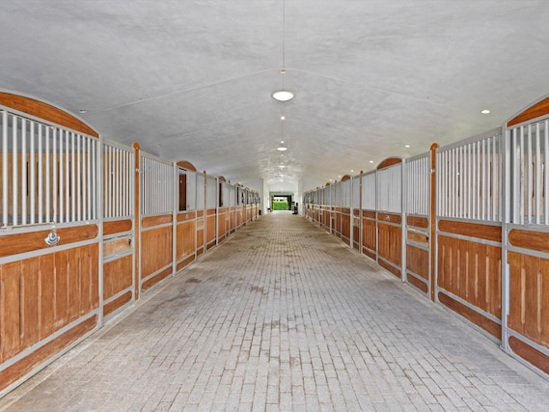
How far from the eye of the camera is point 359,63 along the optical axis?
560cm

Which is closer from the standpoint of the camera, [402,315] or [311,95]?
[402,315]

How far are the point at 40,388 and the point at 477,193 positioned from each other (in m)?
4.12

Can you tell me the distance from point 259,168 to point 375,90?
16.5 metres

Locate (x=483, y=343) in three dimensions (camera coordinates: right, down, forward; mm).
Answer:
(1824, 1201, 2678)

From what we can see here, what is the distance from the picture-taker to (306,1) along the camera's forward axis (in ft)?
12.4

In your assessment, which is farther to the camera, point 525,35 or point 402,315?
point 525,35

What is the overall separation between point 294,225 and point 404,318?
12871 mm

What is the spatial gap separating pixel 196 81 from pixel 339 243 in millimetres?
5780

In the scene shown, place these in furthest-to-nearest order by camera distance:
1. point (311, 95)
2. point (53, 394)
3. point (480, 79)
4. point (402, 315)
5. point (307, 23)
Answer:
point (311, 95) → point (480, 79) → point (307, 23) → point (402, 315) → point (53, 394)

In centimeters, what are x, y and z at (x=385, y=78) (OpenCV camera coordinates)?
(224, -256, 621)

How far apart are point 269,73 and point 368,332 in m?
5.26

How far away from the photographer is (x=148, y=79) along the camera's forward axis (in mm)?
6162

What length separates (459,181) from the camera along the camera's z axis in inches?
135

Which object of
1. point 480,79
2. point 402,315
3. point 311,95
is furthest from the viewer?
point 311,95

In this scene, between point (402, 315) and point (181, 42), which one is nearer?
point (402, 315)

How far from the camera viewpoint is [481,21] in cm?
406

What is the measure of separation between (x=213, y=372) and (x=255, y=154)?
48.8 feet

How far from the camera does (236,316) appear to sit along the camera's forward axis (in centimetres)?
334

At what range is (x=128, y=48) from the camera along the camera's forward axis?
492 centimetres

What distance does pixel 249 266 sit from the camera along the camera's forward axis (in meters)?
5.93

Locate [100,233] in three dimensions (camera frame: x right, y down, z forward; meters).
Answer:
(-1.72, 0.27, 3.09)

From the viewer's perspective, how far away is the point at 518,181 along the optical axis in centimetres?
254
